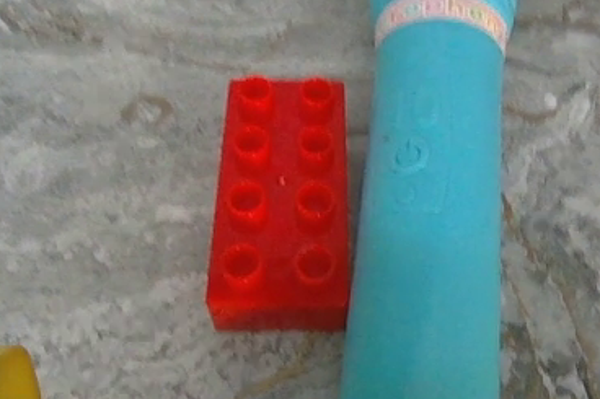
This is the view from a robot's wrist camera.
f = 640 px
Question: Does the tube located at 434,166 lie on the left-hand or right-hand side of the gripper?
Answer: right

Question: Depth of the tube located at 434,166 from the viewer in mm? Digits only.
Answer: 142

